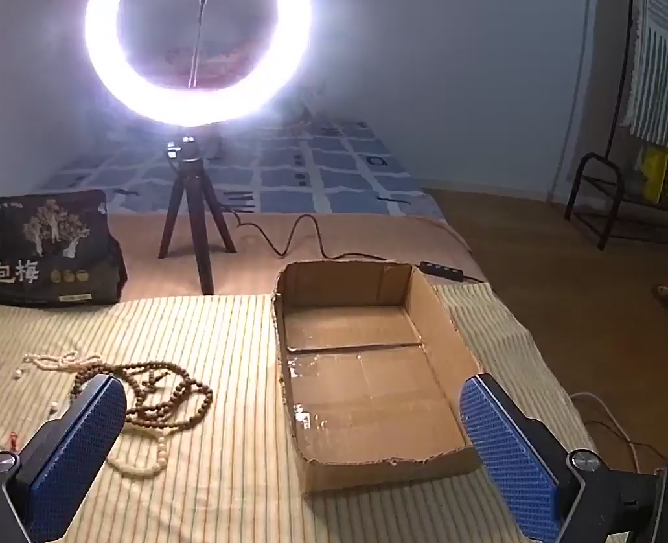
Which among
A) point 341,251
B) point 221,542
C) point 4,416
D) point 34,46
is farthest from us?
point 34,46

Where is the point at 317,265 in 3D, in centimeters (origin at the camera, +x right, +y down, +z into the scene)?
(-1.9, -0.6, 46.8)

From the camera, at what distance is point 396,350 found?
1.438 feet

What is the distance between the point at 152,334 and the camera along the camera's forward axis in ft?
1.383

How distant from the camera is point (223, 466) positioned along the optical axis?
0.298 meters

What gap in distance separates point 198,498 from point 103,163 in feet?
3.309

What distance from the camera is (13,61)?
0.620 meters

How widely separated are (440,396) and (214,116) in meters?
0.404

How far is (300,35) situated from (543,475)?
18.71 inches

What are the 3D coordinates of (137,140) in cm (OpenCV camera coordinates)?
(-63.5, -43.1, 114.0)

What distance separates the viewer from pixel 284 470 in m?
0.305

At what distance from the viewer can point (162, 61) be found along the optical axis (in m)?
0.383

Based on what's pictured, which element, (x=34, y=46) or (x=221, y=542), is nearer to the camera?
(x=221, y=542)

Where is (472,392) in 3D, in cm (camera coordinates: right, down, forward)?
(4.0, 3.4, 10.5)

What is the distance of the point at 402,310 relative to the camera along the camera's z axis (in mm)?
498

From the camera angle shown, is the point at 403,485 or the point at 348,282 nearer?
the point at 403,485

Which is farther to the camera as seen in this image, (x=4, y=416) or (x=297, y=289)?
(x=297, y=289)

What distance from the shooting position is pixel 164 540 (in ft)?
0.757

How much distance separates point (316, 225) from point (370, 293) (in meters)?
0.242

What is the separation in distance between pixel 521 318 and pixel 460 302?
0.703m

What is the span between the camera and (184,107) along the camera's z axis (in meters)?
0.420

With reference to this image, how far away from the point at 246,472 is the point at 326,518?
3.06 inches

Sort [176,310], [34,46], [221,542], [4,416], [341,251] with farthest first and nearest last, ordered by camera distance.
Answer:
[34,46], [341,251], [176,310], [4,416], [221,542]
